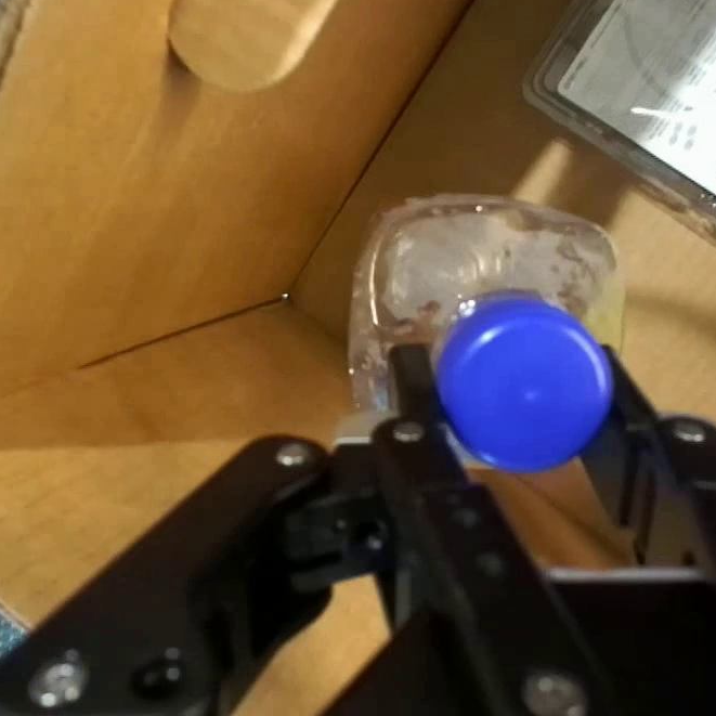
Query: Does the blue cap at (x=525, y=383) come before or after the image centre in a right-to-left scan?
Result: Before
Query: To put the bottle at (x=486, y=273) at the image centre by sliding the object itself, should it move right or left?
Result: Left
